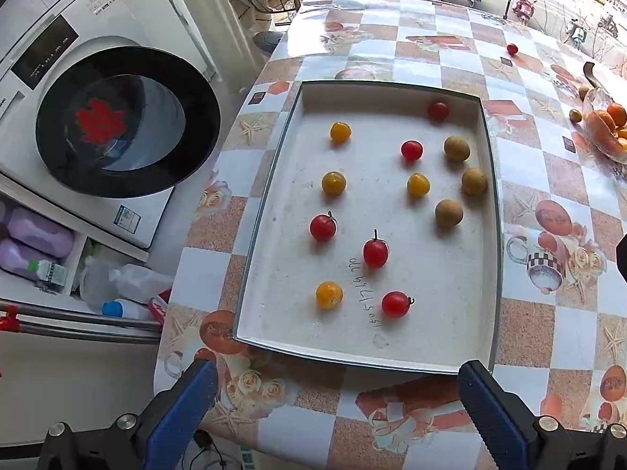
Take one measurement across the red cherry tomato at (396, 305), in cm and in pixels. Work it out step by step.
Real size ≈ 2.3 cm
Opposite edges: (383, 297), (407, 312)
Size in pixels = √((407 − 383)² + (312 − 297)²) = 28 px
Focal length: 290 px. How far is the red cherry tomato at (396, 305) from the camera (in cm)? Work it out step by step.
Depth = focal length × real size ÷ size in pixels = 290 × 2.3 ÷ 28 = 23.8 cm
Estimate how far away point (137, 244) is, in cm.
84.5
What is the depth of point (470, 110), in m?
0.264
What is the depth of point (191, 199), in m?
0.951
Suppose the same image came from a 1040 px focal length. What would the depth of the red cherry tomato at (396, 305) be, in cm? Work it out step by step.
Depth = focal length × real size ÷ size in pixels = 1040 × 2.3 ÷ 28 = 85.4 cm
